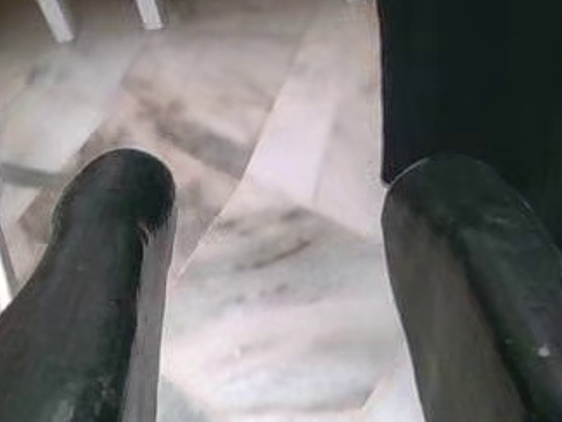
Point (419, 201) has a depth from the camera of 93 millimeters.
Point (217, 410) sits 866 millimeters from the camera.
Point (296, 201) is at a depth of 1040 millimeters.
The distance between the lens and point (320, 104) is 1160 millimeters.
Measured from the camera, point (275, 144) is 1118 millimeters away.
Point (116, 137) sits 1190 millimeters from the camera.
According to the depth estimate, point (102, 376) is 60 millimeters from the camera.
